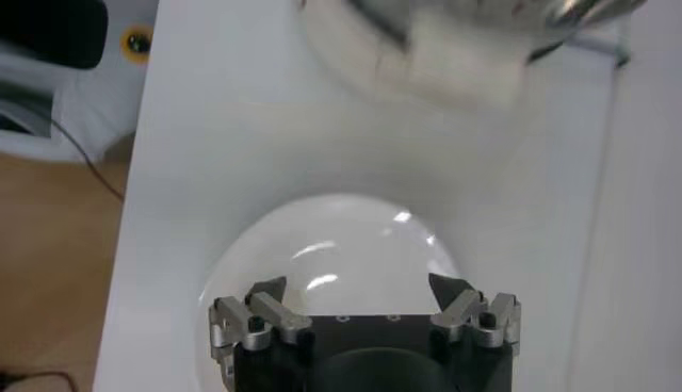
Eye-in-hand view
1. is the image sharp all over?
No, it's soft, and blurry near the top
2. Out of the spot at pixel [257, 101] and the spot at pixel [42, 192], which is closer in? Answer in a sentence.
Depth-wise, of the spot at pixel [257, 101] and the spot at pixel [42, 192], the nearer is the spot at pixel [257, 101].
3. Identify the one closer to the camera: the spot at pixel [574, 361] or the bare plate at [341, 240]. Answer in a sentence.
Of the spot at pixel [574, 361] and the bare plate at [341, 240], nearest the camera position is the bare plate at [341, 240].
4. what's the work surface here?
A white tabletop
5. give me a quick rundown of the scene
A black and silver two-finger gripper is over a shiny white plate with nothing on it, on a white table. At the top there's a blurry, pale object with a metallic part and a dark cable. Off the left side of the table you can see a brown floor, some cables and part of some white and black equipment.
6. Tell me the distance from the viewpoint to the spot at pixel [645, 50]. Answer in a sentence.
The range from the camera to the spot at pixel [645, 50] is 50.0 centimetres.
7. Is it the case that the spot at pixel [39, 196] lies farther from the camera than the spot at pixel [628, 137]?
Yes.
